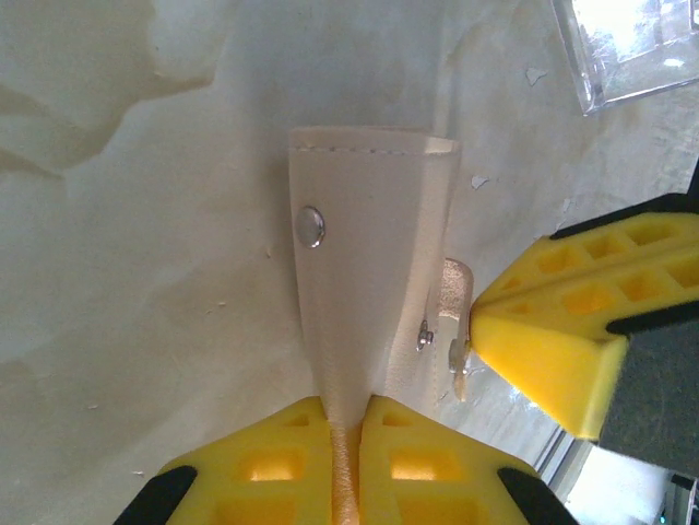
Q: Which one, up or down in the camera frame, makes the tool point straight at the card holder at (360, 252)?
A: Up
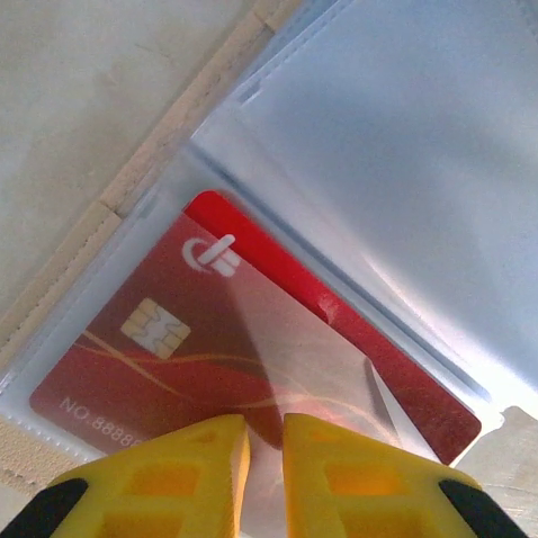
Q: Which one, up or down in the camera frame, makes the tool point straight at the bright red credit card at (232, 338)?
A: Up
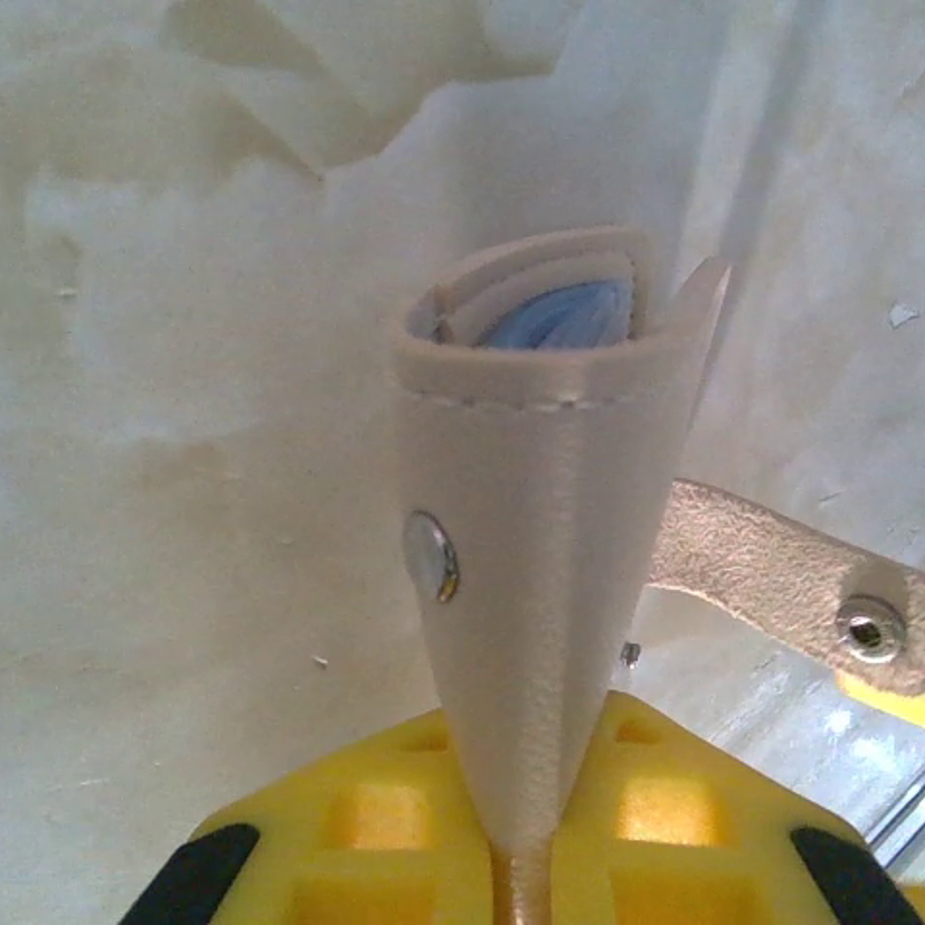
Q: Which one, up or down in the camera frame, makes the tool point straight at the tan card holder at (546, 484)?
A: Up
